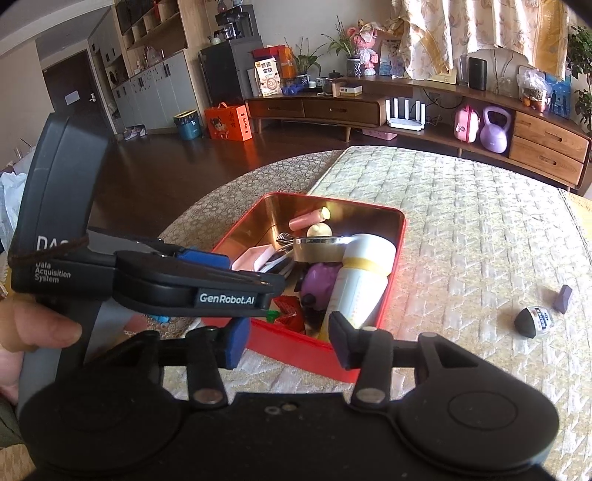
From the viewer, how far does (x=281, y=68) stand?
6.327ft

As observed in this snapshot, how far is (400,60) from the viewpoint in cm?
138.6

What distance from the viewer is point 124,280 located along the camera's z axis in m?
0.102

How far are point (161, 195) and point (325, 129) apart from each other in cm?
135.2

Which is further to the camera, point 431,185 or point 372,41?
point 372,41

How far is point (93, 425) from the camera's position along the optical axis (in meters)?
0.038

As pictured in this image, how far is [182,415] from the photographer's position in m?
0.048

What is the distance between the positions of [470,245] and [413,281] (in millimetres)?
114

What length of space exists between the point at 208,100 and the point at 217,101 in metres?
0.273

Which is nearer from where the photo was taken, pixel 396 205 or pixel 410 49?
pixel 396 205

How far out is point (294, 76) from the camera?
1941 mm

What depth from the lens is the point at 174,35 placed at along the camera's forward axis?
6.960 feet

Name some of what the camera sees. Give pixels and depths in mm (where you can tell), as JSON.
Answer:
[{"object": "red tin", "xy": [365, 212], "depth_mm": 315}, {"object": "purple block", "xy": [562, 298]}, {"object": "yellow band", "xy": [365, 264]}]

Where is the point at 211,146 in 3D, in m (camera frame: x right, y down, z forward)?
(-0.703, -0.949, 2.271)

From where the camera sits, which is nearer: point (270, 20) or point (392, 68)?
point (392, 68)

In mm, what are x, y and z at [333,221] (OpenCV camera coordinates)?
(54, -39, 347)

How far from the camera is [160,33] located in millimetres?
2181

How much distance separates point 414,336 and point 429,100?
1.876 meters
